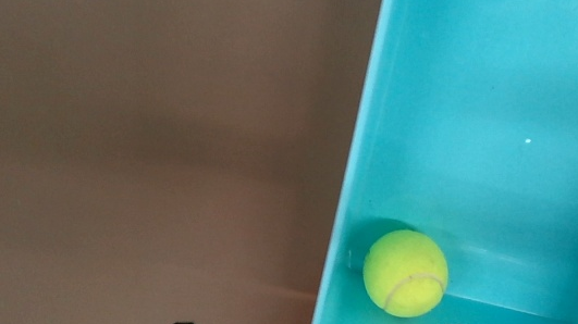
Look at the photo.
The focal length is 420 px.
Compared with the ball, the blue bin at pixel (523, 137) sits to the right in the photo.
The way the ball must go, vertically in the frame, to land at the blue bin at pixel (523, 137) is up.
